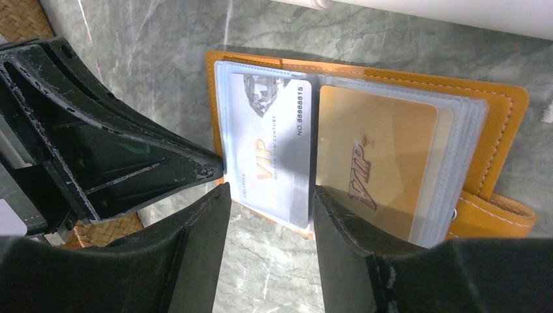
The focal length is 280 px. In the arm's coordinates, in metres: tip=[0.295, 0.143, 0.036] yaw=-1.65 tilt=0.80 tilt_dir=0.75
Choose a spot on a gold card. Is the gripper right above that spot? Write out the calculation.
Gold card: pixel (377, 127)
Where the gripper would land: (289, 179)
Error right in the picture ≈ 0.047 m
Error up in the picture ≈ 0.039 m
Picture right, in the arm's axes = (cos(yaw), sin(yaw)) = (cos(-1.65), sin(-1.65)) = (-0.079, -0.997)
Picture up, in the arm's axes = (-sin(yaw), cos(yaw)) = (0.997, -0.079)
Move = error right × picture right + error up × picture up = 0.047 × (-0.079, -0.997) + 0.039 × (0.997, -0.079) = (0.035, -0.050) m
Goal = tip + move = (0.295, 0.143) + (0.035, -0.050) = (0.330, 0.093) m
Length of the move = √(0.035² + (-0.050)²) = 0.061 m
Lined up (within 0.02 m)? 0.061 ≥ 0.02, so no
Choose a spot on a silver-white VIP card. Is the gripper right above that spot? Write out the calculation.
Silver-white VIP card: pixel (267, 127)
Where the gripper would land: (289, 179)
Error right in the picture ≈ -0.014 m
Error up in the picture ≈ 0.028 m
Picture right, in the arm's axes = (cos(yaw), sin(yaw)) = (cos(-1.65), sin(-1.65)) = (-0.079, -0.997)
Picture up, in the arm's axes = (-sin(yaw), cos(yaw)) = (0.997, -0.079)
Move = error right × picture right + error up × picture up = -0.014 × (-0.079, -0.997) + 0.028 × (0.997, -0.079) = (0.029, 0.012) m
Goal = tip + move = (0.295, 0.143) + (0.029, 0.012) = (0.324, 0.155) m
Length of the move = √(0.029² + 0.012²) = 0.031 m
Lined up (within 0.02 m)? 0.031 ≥ 0.02, so no
